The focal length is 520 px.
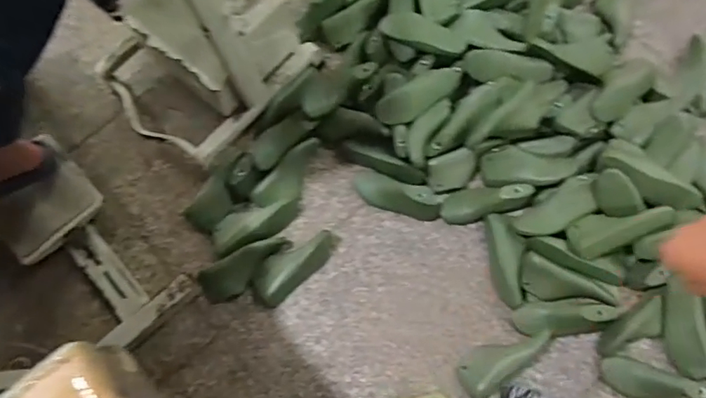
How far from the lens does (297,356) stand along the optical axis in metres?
1.06

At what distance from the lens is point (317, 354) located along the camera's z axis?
105.2 centimetres

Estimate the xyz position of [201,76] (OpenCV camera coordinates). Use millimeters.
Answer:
(-320, -259, 1104)

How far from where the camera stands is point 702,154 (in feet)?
3.49

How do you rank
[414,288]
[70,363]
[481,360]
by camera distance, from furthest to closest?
[414,288] → [481,360] → [70,363]

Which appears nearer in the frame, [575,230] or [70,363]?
[70,363]

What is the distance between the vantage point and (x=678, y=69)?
45.83 inches

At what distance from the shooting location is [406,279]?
1.11 m

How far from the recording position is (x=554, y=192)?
41.67 inches

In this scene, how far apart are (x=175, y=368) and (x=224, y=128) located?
512 mm

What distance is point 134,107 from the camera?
1.23 m

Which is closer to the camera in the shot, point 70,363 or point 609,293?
point 70,363

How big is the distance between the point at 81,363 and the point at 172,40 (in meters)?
0.86

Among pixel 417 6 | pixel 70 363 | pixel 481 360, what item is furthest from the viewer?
pixel 417 6

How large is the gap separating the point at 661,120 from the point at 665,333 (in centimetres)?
42.1

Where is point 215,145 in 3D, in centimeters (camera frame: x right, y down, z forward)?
(-30.4, -11.8, 116.0)

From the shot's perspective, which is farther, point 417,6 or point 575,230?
point 417,6

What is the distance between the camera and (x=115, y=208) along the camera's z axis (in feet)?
3.90

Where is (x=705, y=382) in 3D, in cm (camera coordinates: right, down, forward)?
(66.3, 34.4, 95.5)

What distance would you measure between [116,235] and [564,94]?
1038mm

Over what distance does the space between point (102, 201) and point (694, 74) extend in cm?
135.2

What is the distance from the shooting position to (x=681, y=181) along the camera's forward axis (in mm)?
1044

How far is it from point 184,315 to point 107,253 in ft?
0.77
